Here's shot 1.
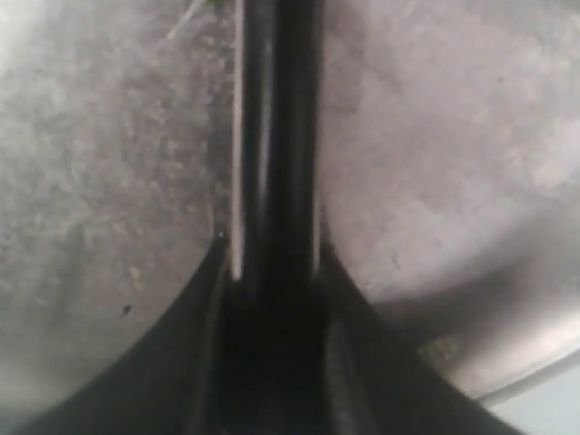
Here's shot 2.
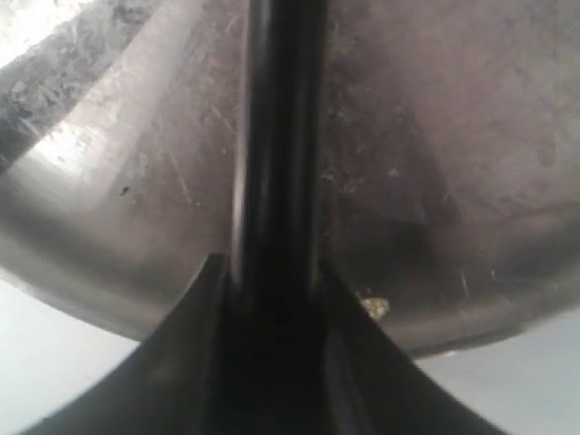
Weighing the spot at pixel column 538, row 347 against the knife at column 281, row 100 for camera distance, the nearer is the knife at column 281, row 100.
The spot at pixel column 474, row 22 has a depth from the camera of 13.4 centimeters.
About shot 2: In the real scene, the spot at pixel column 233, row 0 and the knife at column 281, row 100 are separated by 4.9 centimeters, point to point.
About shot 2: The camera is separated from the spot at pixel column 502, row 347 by 16.4 centimeters.
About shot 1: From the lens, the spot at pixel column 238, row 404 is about 10.4 centimeters away.
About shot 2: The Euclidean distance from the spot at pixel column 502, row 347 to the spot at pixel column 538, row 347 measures 1.0 centimeters.
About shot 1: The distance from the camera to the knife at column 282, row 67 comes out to 10.0 centimeters.
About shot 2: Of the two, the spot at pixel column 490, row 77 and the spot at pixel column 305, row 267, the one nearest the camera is the spot at pixel column 305, row 267.
